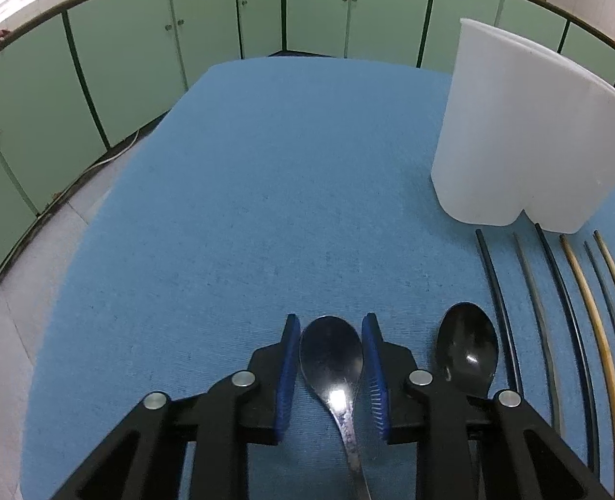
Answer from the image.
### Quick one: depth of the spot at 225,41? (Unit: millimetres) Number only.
1265

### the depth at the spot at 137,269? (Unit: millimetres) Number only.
160

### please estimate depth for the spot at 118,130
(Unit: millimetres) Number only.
1038

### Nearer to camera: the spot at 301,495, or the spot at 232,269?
spot at 301,495

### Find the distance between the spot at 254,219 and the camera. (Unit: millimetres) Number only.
180

